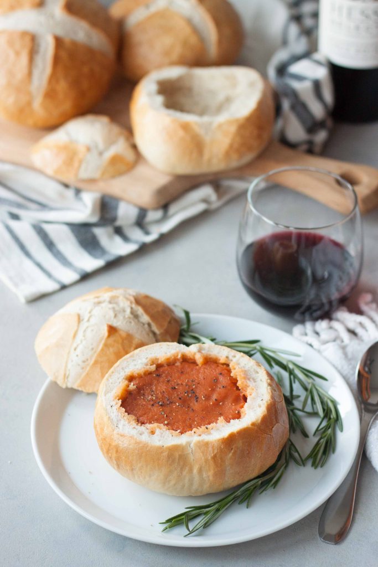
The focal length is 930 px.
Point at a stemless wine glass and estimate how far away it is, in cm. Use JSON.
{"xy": [300, 241], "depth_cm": 72.1}
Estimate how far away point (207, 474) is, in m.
0.602
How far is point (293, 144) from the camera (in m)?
0.982
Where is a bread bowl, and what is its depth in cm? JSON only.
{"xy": [169, 417], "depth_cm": 61.9}
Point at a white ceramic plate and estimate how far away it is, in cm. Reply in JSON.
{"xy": [149, 507], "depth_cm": 62.4}
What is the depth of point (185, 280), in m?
0.850
